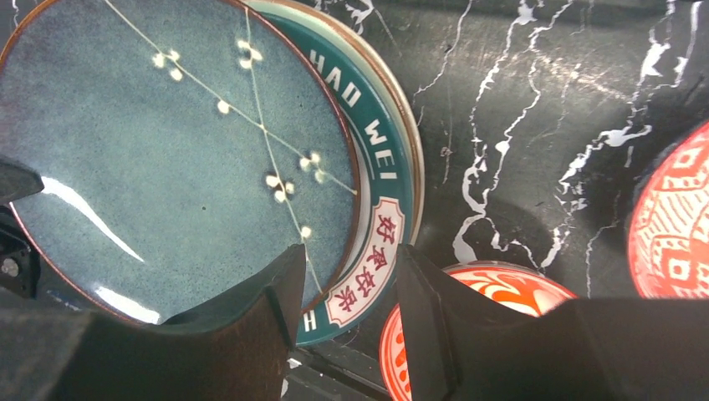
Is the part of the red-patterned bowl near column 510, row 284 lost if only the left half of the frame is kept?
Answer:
Yes
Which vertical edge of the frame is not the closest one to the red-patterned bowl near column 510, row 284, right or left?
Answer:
Left
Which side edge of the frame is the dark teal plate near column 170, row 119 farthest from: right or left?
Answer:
Right
